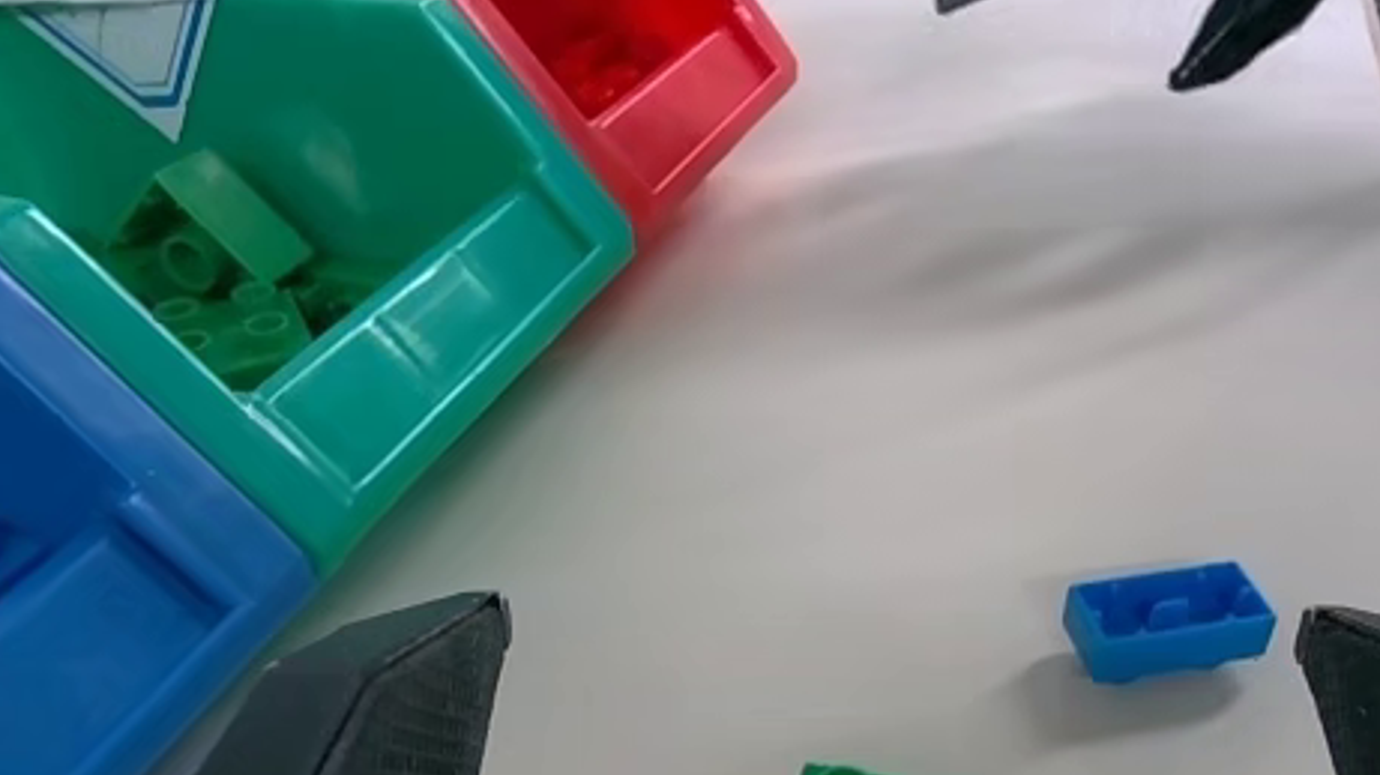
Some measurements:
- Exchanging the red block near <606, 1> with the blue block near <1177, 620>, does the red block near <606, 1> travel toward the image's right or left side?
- right
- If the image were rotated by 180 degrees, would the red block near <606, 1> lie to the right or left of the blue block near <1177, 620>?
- right
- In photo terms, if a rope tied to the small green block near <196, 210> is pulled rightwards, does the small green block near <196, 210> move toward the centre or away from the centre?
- toward the centre
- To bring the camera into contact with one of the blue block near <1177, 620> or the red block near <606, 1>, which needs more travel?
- the red block
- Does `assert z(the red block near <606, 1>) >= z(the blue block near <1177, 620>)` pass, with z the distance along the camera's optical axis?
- yes
